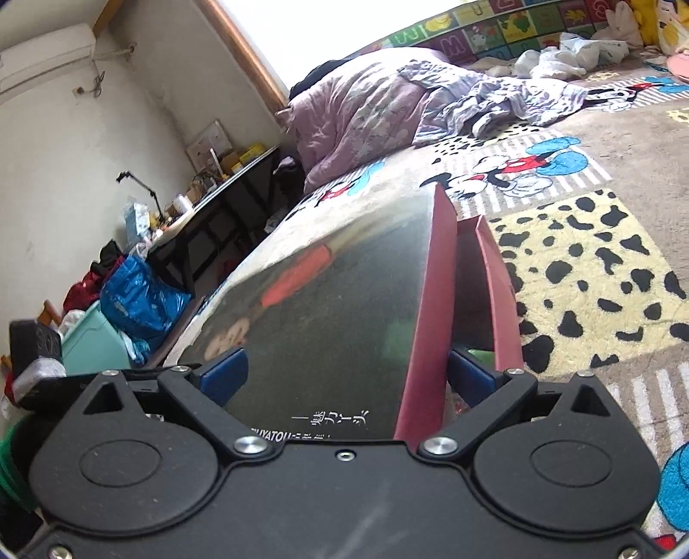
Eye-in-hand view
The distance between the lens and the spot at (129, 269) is 1.042 m.
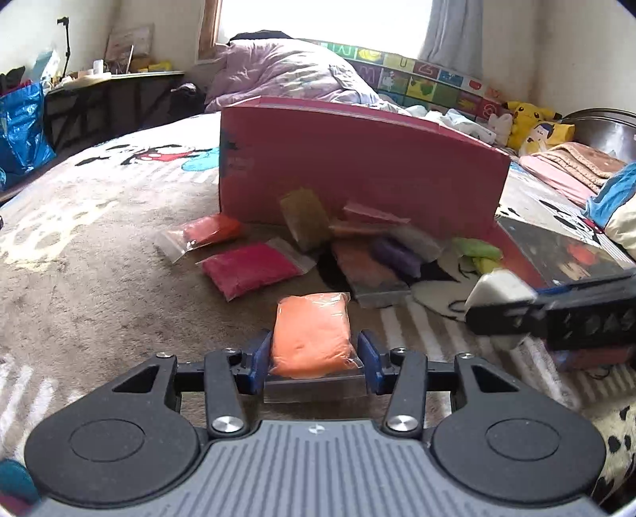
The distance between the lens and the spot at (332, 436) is 0.058 m.
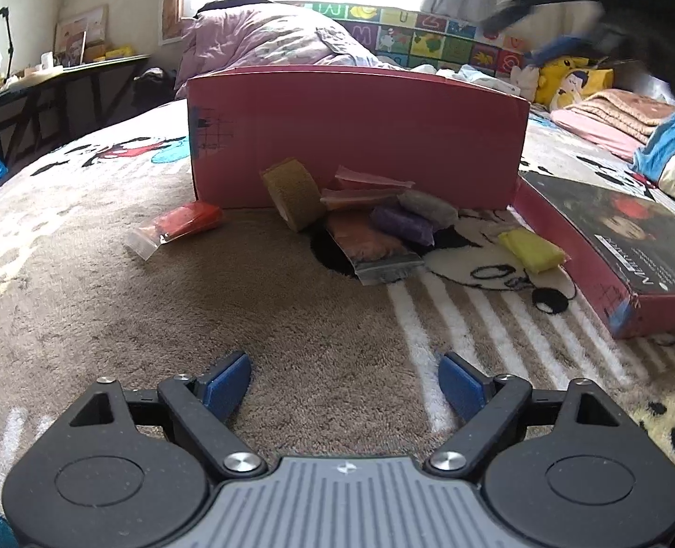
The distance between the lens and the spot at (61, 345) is 0.138 m.
